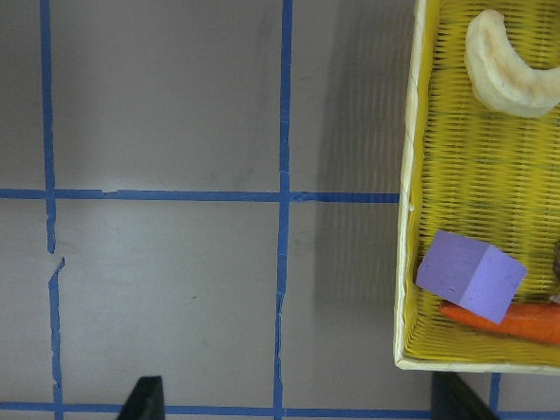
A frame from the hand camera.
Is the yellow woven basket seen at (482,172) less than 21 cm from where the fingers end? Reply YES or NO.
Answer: NO
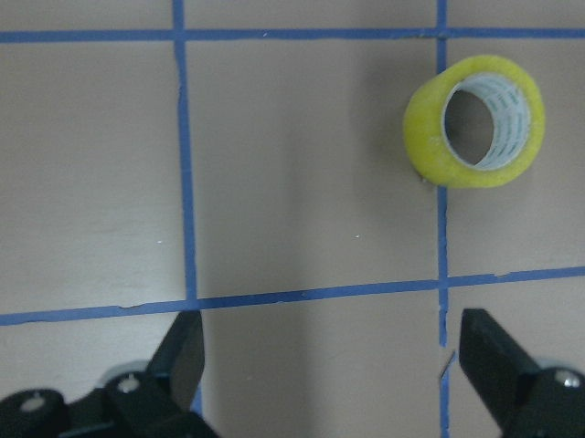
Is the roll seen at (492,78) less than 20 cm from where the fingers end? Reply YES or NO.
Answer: NO
